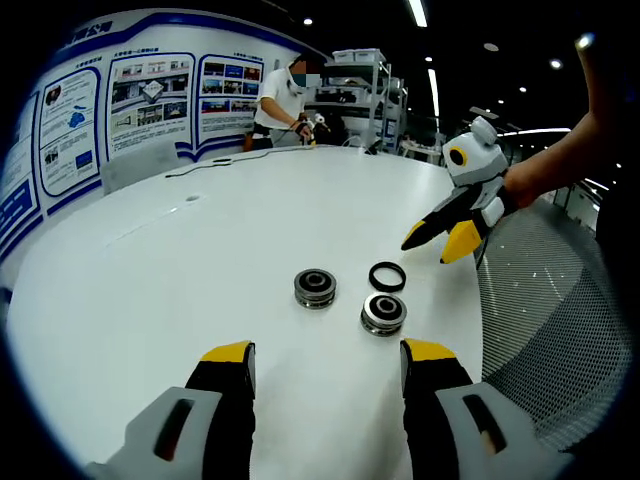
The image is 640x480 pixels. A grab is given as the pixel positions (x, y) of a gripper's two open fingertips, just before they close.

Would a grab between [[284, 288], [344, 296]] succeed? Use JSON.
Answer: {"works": true}

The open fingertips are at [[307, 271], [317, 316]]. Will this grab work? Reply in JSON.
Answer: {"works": true}

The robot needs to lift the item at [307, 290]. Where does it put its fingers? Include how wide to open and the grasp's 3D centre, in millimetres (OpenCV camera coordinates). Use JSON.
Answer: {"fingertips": [[284, 289], [345, 293]], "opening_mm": 64, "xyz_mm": [-10, 48, 215]}

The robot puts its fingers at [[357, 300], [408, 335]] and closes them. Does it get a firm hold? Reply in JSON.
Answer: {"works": true}

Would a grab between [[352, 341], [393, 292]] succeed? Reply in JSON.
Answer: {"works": true}

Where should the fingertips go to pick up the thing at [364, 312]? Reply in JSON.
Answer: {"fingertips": [[352, 305], [411, 328]]}

